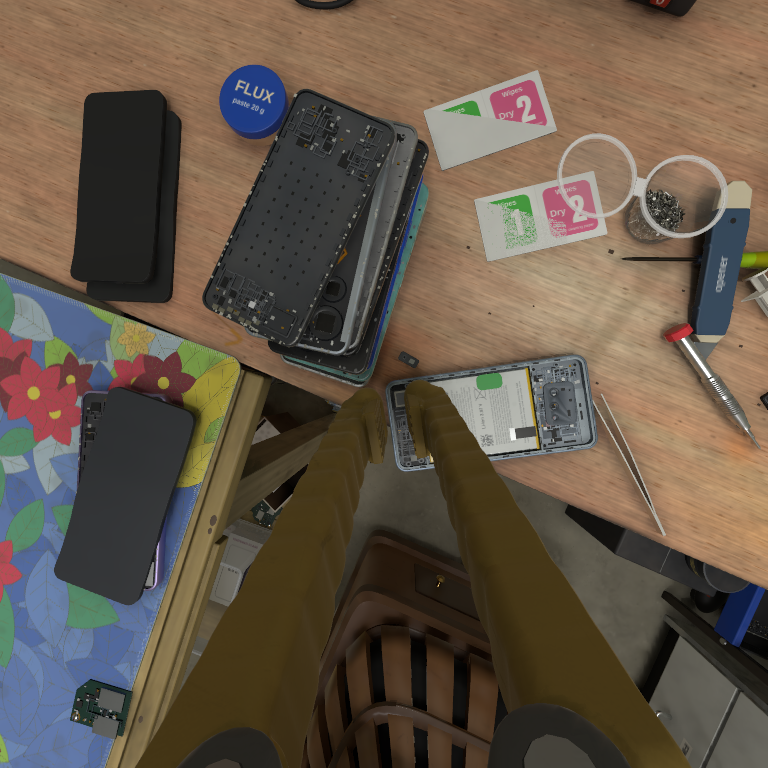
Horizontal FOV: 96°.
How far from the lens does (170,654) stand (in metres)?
0.300

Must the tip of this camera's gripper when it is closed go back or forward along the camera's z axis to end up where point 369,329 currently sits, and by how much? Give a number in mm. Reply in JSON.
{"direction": "forward", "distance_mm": 23}

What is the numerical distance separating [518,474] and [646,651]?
114.0 cm

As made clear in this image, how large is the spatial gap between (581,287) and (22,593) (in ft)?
1.797

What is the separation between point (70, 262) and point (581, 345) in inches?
17.49

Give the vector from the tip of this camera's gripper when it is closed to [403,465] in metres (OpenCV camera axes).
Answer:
(0.008, 0.045, 0.049)

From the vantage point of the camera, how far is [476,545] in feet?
0.292

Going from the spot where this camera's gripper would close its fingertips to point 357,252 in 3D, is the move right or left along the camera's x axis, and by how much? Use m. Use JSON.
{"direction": "left", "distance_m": 0.026}

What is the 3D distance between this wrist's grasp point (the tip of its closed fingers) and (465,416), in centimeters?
7.0

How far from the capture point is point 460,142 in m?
0.282

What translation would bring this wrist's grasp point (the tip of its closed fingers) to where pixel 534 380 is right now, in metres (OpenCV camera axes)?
(0.112, -0.024, 0.042)

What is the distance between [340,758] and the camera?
1.802 feet

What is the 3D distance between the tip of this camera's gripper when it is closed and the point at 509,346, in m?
0.117

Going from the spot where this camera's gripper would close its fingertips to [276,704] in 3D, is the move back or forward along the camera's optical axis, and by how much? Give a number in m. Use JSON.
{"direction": "back", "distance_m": 0.169}

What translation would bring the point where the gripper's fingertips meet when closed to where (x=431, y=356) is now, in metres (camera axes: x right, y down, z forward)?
(0.031, -0.044, 0.052)

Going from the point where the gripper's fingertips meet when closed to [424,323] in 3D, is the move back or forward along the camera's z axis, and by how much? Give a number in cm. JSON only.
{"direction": "forward", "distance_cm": 5.2}

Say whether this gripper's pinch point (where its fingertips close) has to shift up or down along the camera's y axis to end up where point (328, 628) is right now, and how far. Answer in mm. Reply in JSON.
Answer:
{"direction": "down", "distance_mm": 47}

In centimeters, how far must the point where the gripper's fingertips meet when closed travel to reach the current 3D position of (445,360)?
7.8

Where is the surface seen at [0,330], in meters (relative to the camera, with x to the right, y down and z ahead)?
(-0.342, -0.048, 0.307)

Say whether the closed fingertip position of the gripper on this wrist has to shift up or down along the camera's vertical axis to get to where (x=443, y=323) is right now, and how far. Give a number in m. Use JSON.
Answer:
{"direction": "up", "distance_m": 0.071}
